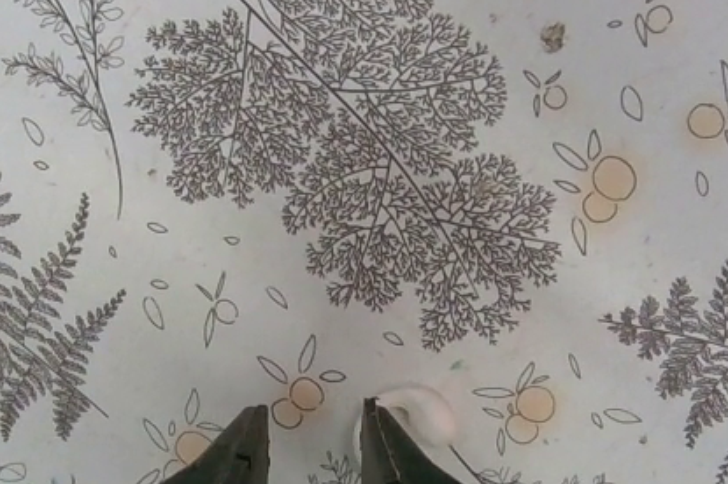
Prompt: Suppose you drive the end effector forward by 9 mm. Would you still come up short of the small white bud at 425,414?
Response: yes

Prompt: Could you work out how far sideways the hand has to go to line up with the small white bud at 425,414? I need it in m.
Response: right: 0.030 m

